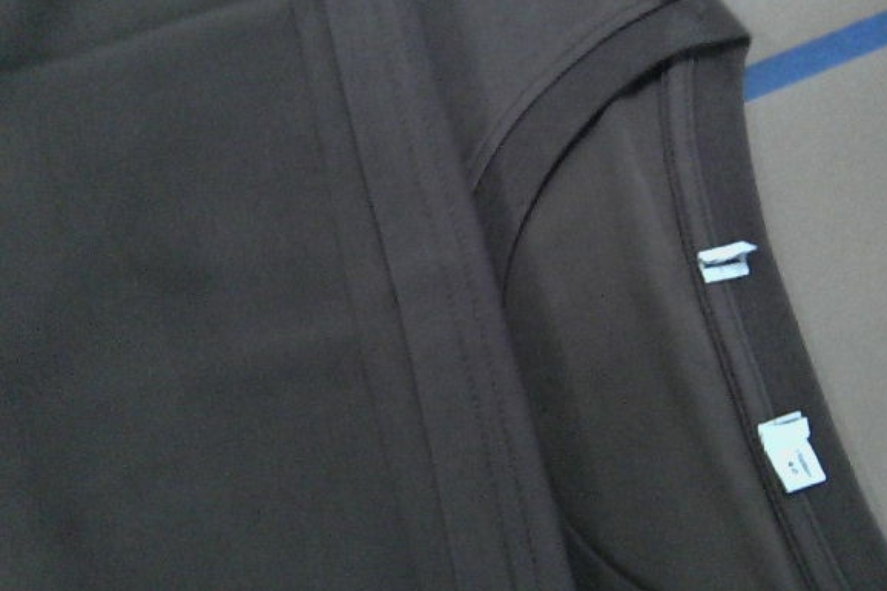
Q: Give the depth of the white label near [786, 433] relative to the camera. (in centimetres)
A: 18.8 cm.
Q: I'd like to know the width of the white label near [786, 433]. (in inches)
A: 0.5 in.
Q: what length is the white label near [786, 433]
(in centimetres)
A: 1.9 cm.
